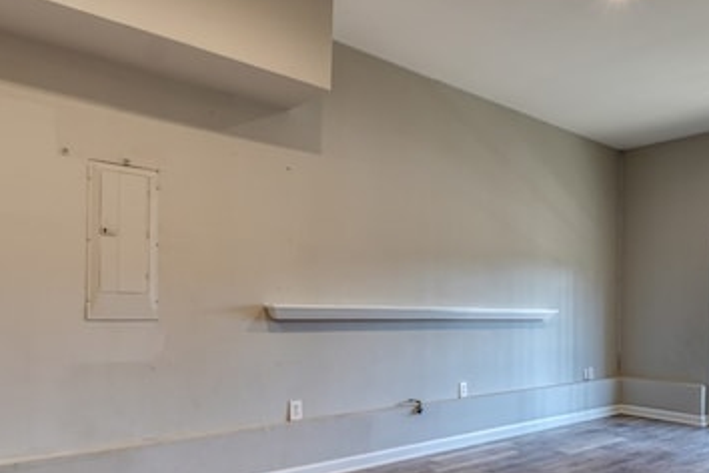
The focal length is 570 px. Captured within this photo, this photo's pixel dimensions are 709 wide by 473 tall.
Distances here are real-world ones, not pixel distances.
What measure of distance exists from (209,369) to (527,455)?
8.28ft

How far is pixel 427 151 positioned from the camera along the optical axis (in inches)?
187

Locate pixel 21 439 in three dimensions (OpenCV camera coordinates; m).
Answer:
(-1.66, 1.04, 3.00)

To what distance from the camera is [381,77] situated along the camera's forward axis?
14.9ft

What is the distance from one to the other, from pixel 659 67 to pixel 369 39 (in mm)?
2218

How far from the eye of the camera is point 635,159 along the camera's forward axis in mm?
6401

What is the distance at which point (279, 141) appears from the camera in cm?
398

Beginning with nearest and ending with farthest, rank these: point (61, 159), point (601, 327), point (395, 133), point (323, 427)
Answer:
point (61, 159) → point (323, 427) → point (395, 133) → point (601, 327)

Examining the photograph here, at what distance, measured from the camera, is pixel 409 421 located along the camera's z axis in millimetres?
4282

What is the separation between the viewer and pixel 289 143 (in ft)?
13.2

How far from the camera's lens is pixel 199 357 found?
11.6 ft

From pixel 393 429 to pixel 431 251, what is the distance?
1468 millimetres

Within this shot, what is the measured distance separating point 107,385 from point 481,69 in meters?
3.47

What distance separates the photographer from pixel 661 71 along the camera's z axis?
4.35 metres

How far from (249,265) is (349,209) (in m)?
0.89

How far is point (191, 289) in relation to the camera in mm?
3545

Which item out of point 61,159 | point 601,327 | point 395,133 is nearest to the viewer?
point 61,159

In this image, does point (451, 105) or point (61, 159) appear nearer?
point (61, 159)

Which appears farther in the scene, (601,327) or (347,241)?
(601,327)

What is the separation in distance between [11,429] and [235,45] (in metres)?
2.27

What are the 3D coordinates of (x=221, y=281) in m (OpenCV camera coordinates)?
(-0.80, 0.30, 3.66)

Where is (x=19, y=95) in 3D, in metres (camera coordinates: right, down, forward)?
(-1.63, -0.67, 3.19)

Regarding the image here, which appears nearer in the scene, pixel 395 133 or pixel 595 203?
pixel 395 133
